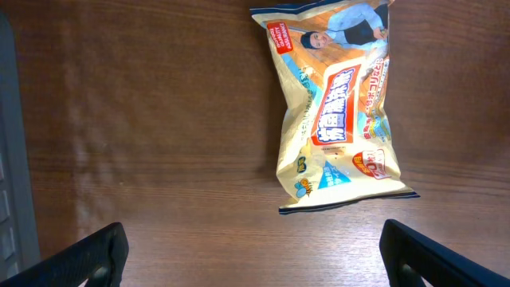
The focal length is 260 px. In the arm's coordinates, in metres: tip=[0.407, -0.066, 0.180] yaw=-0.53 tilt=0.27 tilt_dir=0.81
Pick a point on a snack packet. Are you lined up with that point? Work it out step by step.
Snack packet: at (328, 35)
Spot straight below the gripper: (245, 141)
Gap right in the image: about 0.072 m
Gap up in the image: about 0.101 m
Image right, in the arm's axes = (cos(yaw), sin(yaw)) = (cos(-0.53), sin(-0.53)) = (0.863, -0.506)
Image up, in the arm's axes = (-sin(yaw), cos(yaw)) = (0.506, 0.863)
Move = gap right * image right + gap up * image up = 0.072 * (0.863, -0.506) + 0.101 * (0.506, 0.863) = (0.113, 0.051) m
New position = tip + move = (0.407, -0.066) + (0.113, 0.051) = (0.520, -0.015) m
Distance to move = sqrt(0.113^2 + 0.051^2) = 0.124 m
Lined up (within 0.02 m)? 0.124 >= 0.02, so no
